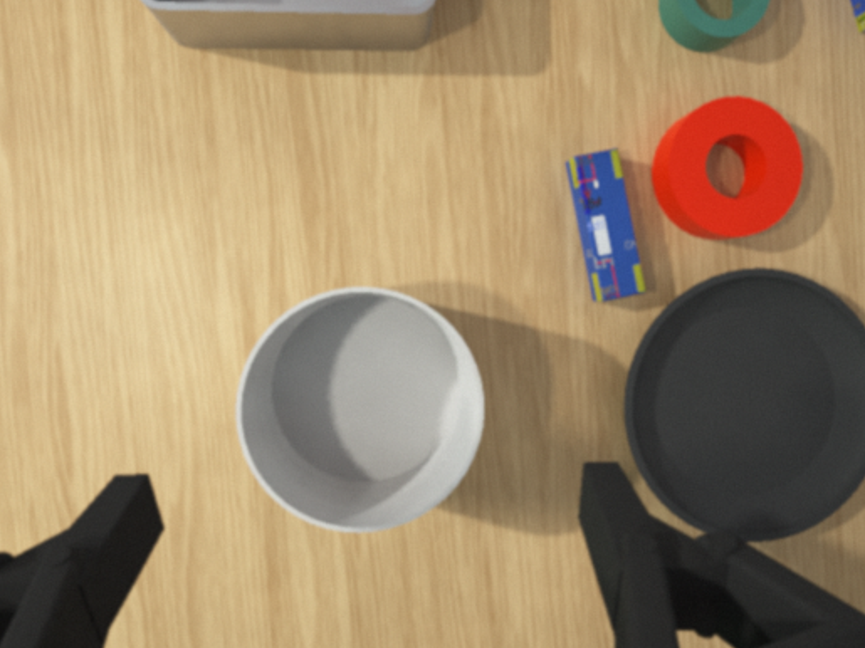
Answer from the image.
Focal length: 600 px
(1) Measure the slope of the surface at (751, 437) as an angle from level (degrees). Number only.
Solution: 0
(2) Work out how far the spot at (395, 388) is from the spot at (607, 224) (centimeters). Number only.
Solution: 13.3
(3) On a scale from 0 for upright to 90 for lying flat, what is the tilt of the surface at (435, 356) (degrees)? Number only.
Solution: 90
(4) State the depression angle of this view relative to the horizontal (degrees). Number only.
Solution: 85
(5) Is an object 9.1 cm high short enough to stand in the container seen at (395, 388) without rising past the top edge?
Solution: no
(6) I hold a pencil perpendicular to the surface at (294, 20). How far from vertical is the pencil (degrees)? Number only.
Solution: 89
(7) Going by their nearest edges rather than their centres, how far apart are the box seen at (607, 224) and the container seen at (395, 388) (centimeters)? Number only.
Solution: 7.6
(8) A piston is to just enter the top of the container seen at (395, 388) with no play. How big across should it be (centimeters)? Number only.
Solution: 9.6
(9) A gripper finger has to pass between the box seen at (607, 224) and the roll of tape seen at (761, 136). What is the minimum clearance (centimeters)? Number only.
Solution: 2.1
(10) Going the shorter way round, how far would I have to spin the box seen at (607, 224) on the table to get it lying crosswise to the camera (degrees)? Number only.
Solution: 78
